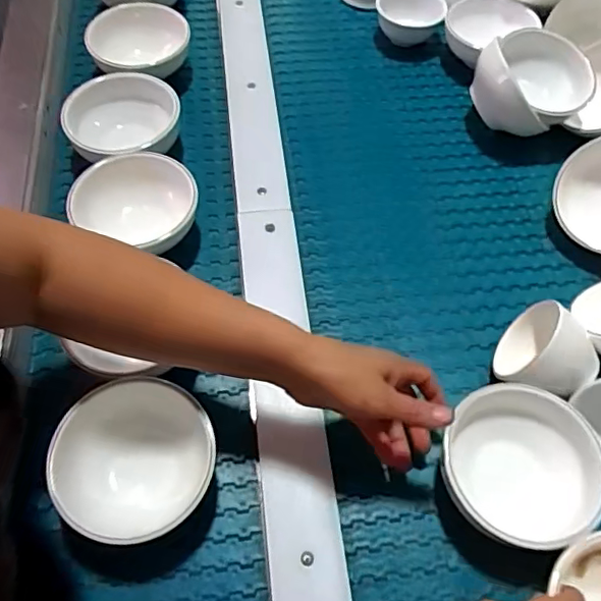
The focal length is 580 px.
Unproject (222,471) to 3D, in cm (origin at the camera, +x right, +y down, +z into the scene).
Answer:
(-6.3, 13.7, 46.5)

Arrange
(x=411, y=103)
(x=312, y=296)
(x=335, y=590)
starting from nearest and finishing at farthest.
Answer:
1. (x=335, y=590)
2. (x=312, y=296)
3. (x=411, y=103)

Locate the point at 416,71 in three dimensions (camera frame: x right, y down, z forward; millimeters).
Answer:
(143, -284, 717)

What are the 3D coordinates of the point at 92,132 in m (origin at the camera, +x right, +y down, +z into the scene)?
(-0.219, -0.176, 0.607)

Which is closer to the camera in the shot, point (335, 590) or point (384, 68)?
point (335, 590)

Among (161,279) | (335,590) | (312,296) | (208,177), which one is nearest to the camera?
(161,279)

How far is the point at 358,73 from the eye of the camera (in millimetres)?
718

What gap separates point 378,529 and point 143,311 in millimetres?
247

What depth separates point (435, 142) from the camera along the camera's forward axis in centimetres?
66.3

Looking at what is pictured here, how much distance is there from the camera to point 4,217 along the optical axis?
1.170ft

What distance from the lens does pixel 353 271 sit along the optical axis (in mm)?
563

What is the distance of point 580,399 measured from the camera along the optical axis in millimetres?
449

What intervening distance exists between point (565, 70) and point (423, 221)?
25.0 centimetres

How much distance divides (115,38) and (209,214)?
0.26m

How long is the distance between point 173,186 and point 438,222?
0.27m

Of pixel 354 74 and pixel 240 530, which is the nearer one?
pixel 240 530

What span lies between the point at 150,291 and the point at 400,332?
0.25 metres

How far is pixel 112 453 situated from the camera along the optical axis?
1.446ft

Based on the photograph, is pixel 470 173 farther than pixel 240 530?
Yes

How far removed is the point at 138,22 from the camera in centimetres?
68.3

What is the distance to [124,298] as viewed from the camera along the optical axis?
374mm

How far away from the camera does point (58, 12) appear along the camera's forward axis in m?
0.70

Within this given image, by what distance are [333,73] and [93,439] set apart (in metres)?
0.52
